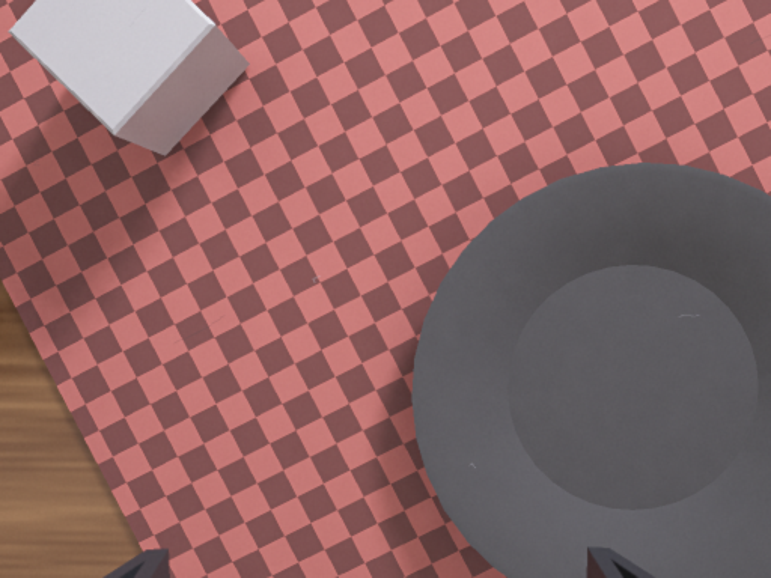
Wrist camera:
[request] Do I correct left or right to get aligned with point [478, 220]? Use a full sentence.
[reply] From the hand's current position, point [478, 220] is to the right.
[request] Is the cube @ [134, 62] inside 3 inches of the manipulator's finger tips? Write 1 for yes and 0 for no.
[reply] 0
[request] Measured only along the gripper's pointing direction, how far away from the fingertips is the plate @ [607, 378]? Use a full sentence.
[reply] Counting only the direction the gripper points, the plate @ [607, 378] is ahead of the jaw tips by 4.0 inches.
